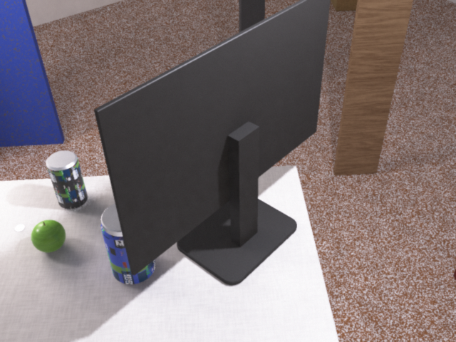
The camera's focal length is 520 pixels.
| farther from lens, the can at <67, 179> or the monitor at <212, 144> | can |
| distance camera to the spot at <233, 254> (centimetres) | 104.2 |
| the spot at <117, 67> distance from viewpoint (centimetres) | 320.8 |
